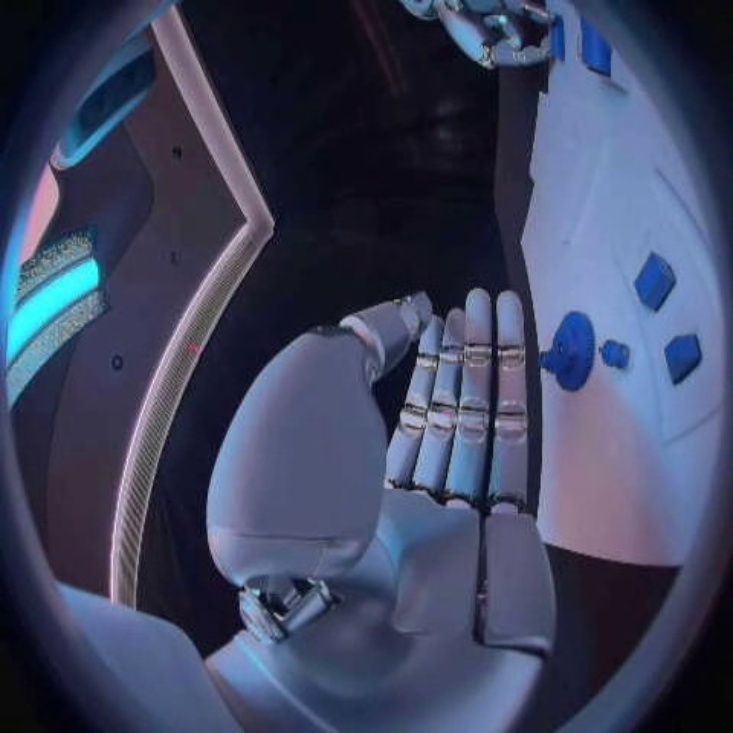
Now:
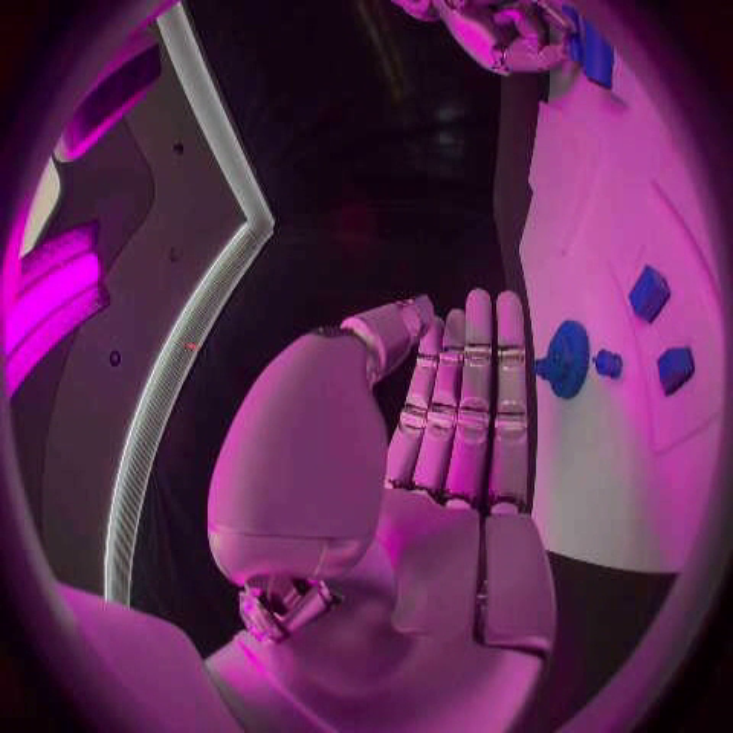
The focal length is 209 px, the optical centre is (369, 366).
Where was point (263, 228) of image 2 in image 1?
[263, 229]
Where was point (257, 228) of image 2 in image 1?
[257, 229]
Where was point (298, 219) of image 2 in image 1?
[298, 219]
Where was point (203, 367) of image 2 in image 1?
[206, 369]
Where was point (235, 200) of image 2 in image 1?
[235, 202]
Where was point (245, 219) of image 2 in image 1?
[245, 220]
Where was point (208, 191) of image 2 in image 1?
[208, 193]
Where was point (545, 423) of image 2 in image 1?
[551, 417]
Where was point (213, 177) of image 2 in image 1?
[212, 180]
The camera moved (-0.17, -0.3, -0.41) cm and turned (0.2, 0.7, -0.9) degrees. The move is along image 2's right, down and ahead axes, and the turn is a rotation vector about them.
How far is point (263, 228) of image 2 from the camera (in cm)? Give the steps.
Same point in image 1: (263, 229)
Lens distortion: too large to triangulate
Depth: about 124.8 cm
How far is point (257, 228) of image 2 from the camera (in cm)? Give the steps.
Same point in image 1: (257, 229)
Lens distortion: too large to triangulate
Depth: about 122.1 cm
